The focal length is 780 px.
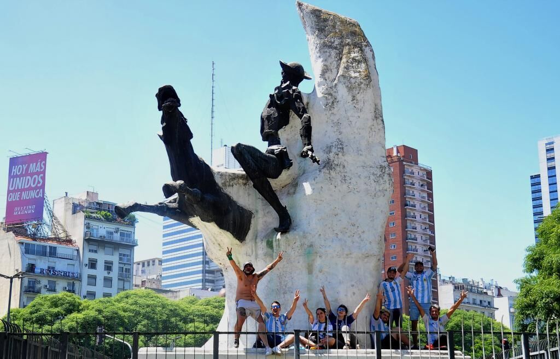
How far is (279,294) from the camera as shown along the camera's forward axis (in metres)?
14.0

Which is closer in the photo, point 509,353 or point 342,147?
point 509,353

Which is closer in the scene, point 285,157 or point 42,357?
point 42,357

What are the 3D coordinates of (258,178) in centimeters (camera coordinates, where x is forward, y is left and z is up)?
(1404, 39, 1)

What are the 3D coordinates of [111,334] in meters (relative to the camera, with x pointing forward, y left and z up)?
(10.70, 2.31, -2.12)

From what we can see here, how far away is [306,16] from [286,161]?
3.23m

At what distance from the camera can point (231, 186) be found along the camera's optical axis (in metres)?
14.6

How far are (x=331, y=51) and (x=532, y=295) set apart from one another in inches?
612

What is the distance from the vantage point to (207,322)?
56250 mm

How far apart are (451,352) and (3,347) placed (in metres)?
6.03

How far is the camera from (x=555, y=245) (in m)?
28.9

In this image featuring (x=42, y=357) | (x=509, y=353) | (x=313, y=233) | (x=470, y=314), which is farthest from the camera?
(x=470, y=314)

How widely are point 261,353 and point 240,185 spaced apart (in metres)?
3.69

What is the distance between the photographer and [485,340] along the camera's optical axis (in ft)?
196

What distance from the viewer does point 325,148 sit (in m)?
14.6

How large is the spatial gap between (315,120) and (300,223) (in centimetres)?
207

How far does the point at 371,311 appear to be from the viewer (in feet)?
46.6

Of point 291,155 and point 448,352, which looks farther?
point 291,155

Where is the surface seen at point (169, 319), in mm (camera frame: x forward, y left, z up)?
(54438, 7708, -9773)

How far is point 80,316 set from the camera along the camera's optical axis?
48.3 m

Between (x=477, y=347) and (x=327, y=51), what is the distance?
36531 millimetres

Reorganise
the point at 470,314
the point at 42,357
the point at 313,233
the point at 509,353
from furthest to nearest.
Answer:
the point at 470,314, the point at 313,233, the point at 509,353, the point at 42,357

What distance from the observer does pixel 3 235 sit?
79812mm
